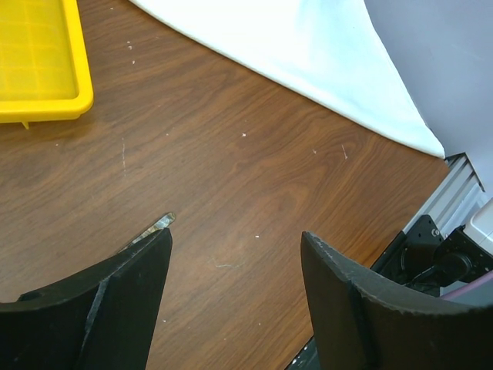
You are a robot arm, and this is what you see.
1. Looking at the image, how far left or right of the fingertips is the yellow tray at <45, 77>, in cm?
21.3 to the left
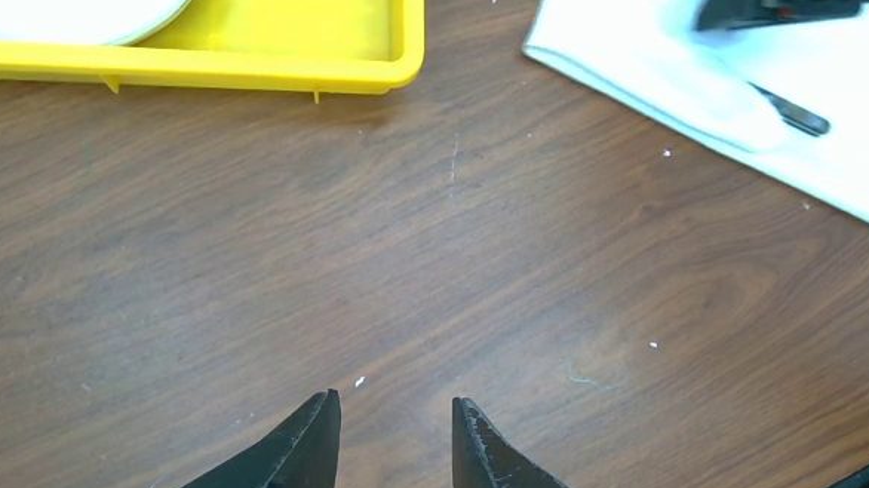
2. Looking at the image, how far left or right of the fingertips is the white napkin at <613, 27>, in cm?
14.5 to the right
